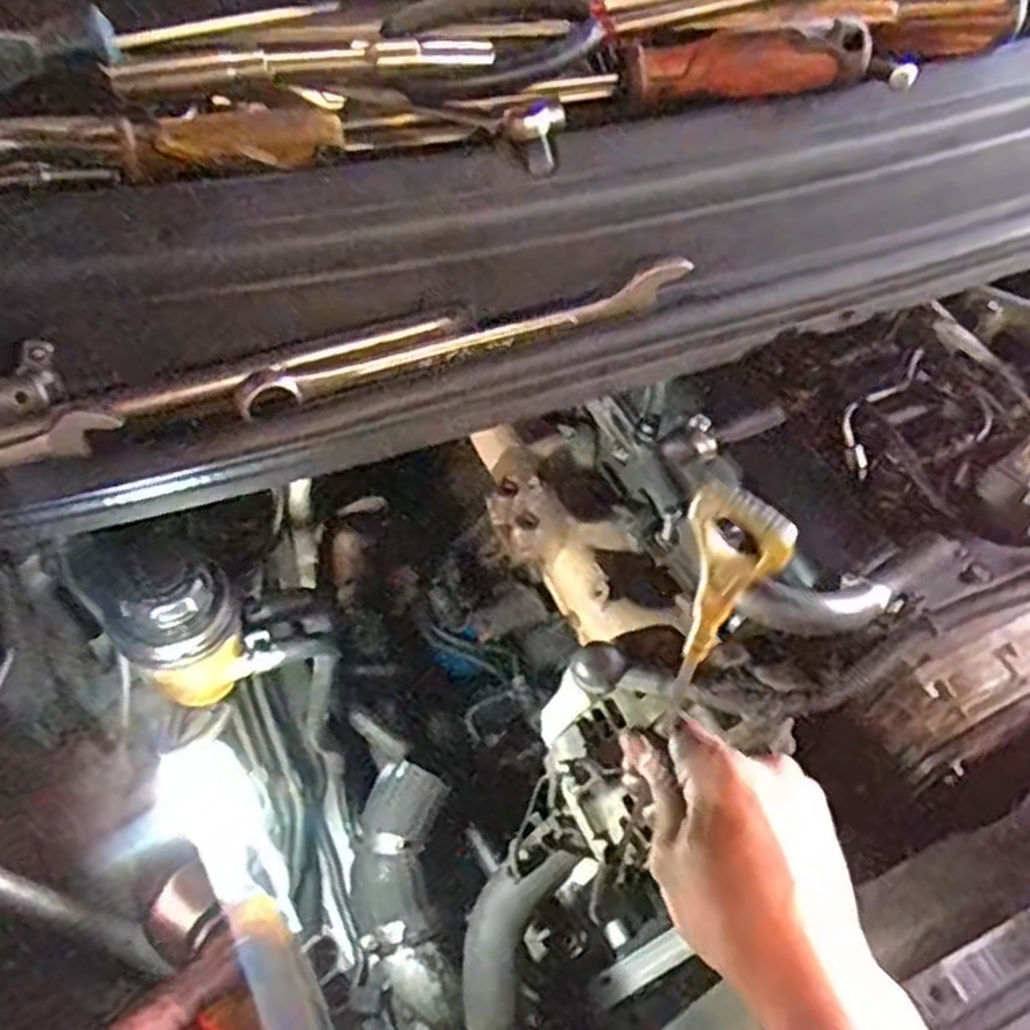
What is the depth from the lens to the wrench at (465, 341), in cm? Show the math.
Edge pixels: (234, 401), (693, 270)
True size across the line of sight ~ 20.1 cm
Size in pixels = sqrt((693 - 234)**2 + (401 - 270)**2) = 477 px
Focal length ~ 950 px
Distance = focal length * true size / size in pixels = 950 * 20.1 / 477 = 40.0 cm
